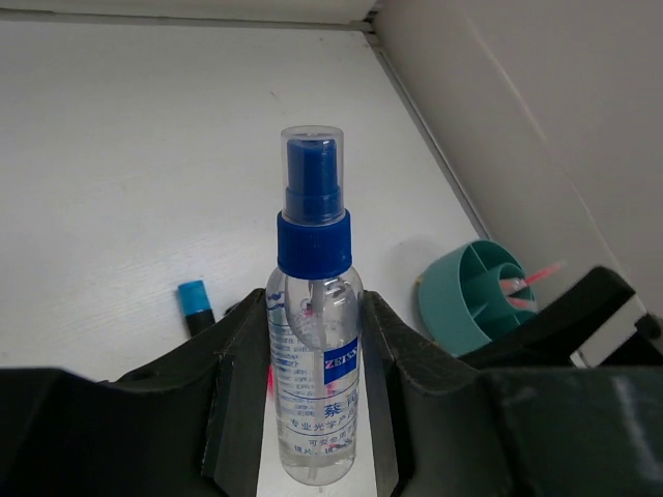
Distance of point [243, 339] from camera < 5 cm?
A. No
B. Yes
A. No

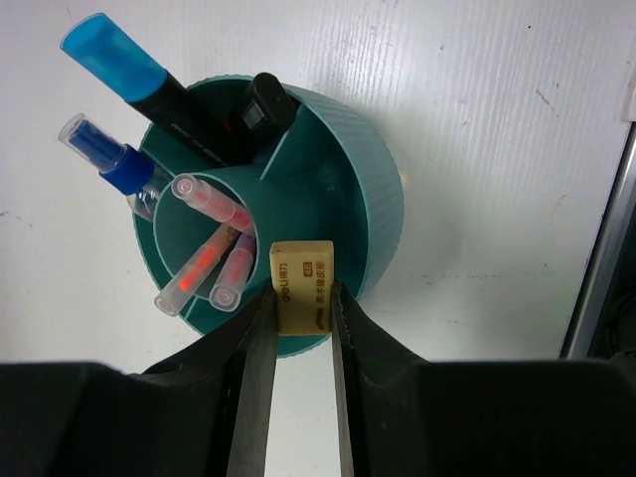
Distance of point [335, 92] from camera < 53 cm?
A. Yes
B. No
A. Yes

